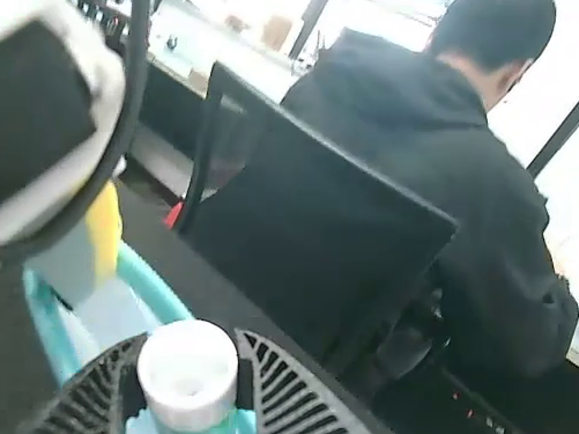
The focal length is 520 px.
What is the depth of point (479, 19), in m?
0.760
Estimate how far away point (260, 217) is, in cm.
78.0
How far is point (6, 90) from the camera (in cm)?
9.6
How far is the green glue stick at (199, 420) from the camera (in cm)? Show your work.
Actual size ≈ 2.1 cm
Edge pixels: (153, 420), (235, 420)
Size in pixels = 235 − 153 = 82 px
Depth = focal length × actual size / size in pixels = 520 × 2.1 / 82 = 13.3 cm
